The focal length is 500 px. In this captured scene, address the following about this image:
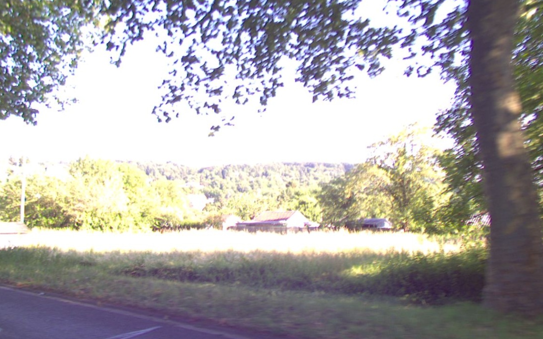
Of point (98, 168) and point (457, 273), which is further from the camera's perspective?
point (98, 168)

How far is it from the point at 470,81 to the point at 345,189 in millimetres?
42316

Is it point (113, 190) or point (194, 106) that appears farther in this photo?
point (113, 190)

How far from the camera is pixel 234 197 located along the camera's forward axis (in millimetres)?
74272

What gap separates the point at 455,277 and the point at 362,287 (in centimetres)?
278

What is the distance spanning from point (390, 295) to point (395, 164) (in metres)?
34.2

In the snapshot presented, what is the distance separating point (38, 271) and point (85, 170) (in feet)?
197

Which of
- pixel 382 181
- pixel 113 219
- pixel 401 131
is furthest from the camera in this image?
pixel 113 219

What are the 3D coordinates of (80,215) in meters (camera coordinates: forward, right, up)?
(54.34, -21.51, -5.04)

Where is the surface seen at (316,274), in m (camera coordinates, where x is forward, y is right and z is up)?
(17.61, 1.58, -3.63)

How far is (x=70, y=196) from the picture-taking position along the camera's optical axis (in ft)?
178

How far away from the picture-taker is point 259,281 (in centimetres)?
1755

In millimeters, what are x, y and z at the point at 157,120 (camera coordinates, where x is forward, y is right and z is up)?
(10356, -2389, 983)

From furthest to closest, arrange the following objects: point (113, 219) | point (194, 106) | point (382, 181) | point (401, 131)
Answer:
point (113, 219)
point (382, 181)
point (401, 131)
point (194, 106)

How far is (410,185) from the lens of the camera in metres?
45.7

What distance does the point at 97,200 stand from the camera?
5570 centimetres

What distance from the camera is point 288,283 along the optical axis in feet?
56.0

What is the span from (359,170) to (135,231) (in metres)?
26.6

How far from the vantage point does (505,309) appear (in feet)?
48.1

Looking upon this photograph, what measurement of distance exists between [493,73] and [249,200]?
213 ft

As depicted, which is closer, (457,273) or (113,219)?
(457,273)

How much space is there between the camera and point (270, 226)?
2221 inches

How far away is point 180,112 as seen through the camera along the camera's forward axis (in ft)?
33.4
